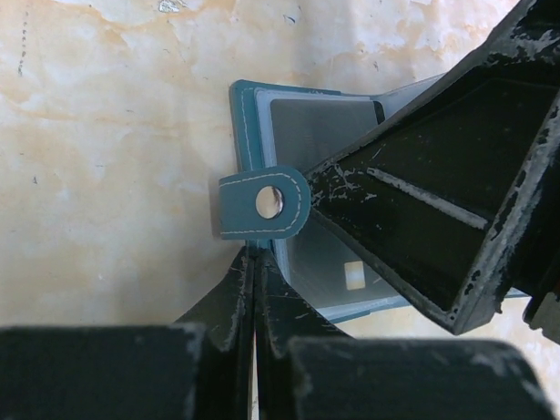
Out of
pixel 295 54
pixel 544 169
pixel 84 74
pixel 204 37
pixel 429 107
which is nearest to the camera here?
pixel 544 169

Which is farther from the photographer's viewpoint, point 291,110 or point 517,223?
point 291,110

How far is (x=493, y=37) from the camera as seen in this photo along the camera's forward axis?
92mm

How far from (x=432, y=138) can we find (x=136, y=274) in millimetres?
101

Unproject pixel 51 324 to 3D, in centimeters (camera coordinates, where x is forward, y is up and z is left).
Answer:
(11.5, -3.5, 7.0)

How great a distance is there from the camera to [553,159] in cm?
8.0

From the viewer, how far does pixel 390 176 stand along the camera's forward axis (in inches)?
4.65

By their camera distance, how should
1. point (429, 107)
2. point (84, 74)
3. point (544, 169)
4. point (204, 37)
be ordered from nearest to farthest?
1. point (544, 169)
2. point (429, 107)
3. point (84, 74)
4. point (204, 37)

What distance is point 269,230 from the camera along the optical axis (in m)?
0.12

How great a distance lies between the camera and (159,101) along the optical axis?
141 millimetres

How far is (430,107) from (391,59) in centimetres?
12.1

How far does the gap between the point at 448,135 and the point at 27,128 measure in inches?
4.87

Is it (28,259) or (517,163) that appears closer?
(517,163)

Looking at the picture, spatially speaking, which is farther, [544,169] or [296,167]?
[296,167]

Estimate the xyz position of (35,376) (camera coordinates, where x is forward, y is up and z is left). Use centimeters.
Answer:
(3.0, -1.3, 1.9)

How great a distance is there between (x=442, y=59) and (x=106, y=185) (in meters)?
0.21

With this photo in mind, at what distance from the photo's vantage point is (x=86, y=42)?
5.09 inches

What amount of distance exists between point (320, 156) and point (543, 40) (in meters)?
0.09

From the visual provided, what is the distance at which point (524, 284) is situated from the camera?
4.09 inches

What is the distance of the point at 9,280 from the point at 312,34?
0.524 ft

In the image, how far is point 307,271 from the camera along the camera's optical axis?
15.2 centimetres

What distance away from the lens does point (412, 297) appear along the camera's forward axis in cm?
9.9

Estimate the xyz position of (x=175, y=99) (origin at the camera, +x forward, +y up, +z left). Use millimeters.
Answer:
(145, 41, 40)
